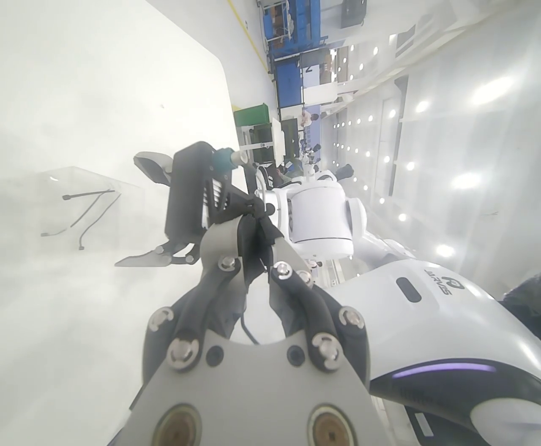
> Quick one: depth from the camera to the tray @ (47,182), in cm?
20.9 cm
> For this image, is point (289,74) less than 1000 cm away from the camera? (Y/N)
Y
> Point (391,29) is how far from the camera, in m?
3.988 m
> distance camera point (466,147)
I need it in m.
3.653 m
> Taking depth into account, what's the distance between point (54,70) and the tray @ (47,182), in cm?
13.3 cm
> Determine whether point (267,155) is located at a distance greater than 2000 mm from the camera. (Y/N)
Y
